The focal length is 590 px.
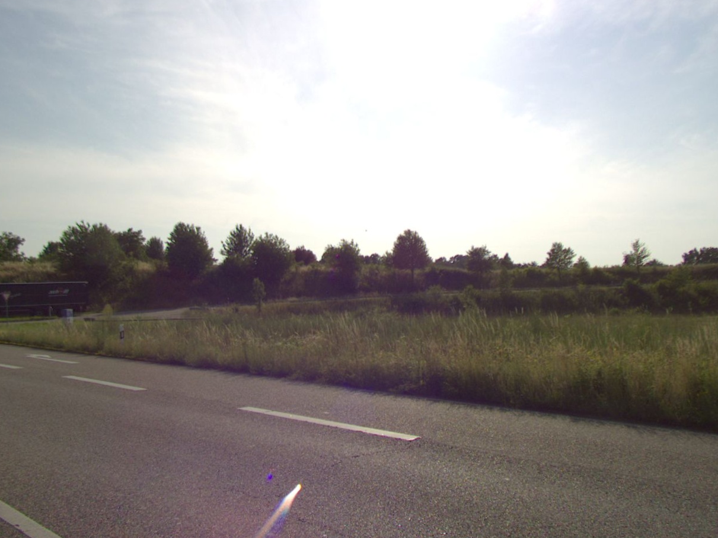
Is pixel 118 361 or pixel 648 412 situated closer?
pixel 648 412

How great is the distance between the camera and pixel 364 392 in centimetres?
1068

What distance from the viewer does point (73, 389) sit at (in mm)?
10497

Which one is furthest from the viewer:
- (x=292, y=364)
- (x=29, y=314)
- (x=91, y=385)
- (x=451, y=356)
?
(x=29, y=314)

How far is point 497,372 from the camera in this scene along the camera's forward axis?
968 cm

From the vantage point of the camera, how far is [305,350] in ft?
44.9

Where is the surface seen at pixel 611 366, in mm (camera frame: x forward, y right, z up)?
(8748, 3619, -1374)

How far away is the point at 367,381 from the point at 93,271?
75.5 m

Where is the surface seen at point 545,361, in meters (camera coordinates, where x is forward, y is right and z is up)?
(9.89, 3.03, -1.49)

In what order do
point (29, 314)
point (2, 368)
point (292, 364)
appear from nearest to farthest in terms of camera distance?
point (292, 364) < point (2, 368) < point (29, 314)

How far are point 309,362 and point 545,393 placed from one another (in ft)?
18.8

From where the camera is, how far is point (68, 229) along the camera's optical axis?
77.5 meters

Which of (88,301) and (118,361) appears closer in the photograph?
(118,361)

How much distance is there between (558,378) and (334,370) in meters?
4.58

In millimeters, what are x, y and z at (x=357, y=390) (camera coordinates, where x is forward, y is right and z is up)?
(10973, -37, -2217)

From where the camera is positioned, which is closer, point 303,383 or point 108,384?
point 108,384

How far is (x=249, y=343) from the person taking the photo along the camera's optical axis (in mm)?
17079

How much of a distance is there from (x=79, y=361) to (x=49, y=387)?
7.07 metres

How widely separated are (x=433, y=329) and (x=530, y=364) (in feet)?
15.6

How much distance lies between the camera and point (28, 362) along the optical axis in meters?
16.7

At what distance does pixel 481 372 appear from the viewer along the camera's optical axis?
9927mm

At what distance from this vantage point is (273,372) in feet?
43.6

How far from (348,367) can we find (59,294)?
215 feet
